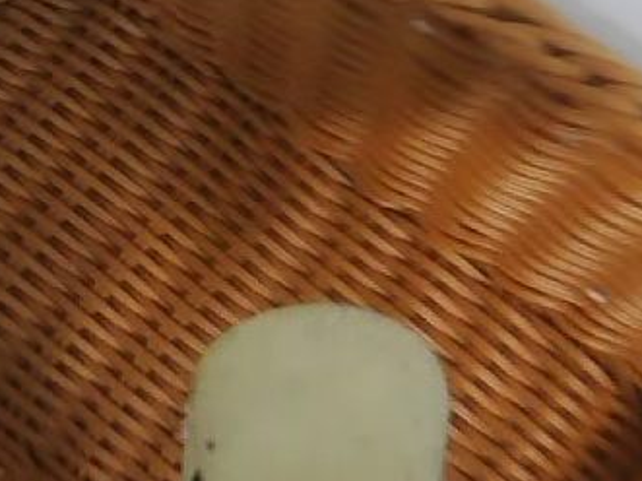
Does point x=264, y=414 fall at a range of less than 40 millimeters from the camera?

No.

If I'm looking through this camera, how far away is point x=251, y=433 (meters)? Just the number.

0.092

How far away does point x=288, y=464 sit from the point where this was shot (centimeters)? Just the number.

9.2

